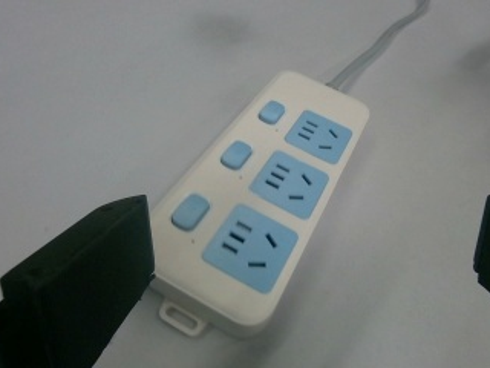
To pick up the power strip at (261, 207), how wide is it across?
72 mm
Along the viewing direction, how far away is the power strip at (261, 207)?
168 mm
